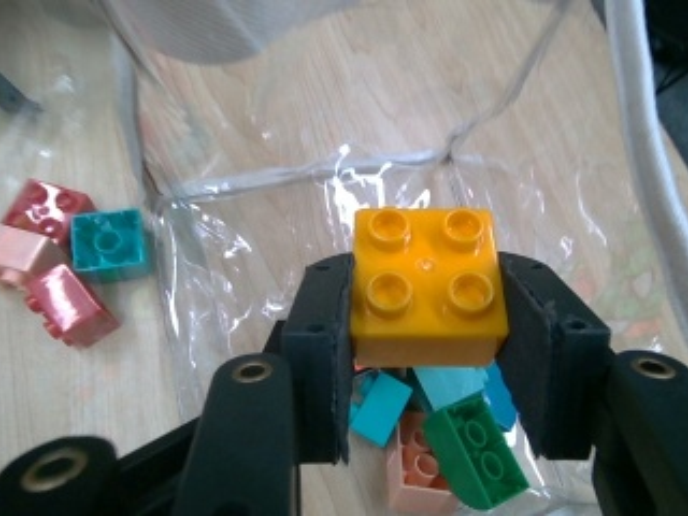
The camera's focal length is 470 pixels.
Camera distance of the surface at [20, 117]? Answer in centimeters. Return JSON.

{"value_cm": 29.1}

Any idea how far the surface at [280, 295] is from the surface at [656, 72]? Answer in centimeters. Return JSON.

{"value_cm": 164.5}

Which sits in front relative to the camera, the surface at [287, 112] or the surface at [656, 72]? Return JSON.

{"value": "surface at [287, 112]"}

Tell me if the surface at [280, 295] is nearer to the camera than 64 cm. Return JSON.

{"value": true}

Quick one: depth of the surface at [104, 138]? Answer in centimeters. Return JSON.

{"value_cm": 29.5}

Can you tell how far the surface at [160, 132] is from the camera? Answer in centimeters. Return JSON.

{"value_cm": 30.3}

